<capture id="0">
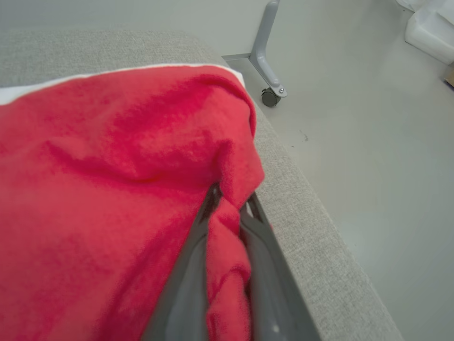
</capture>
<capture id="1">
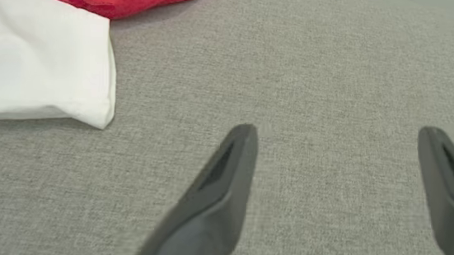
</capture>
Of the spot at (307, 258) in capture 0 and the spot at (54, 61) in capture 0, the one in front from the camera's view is the spot at (307, 258) in capture 0.
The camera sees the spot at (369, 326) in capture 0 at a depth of 0.163m.
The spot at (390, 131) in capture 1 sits 0.229m from the camera.
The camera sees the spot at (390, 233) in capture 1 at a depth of 0.181m.
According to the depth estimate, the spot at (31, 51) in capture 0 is 0.206m from the camera.
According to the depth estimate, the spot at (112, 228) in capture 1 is 0.189m from the camera.
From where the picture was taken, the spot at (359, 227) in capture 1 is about 0.184m away.
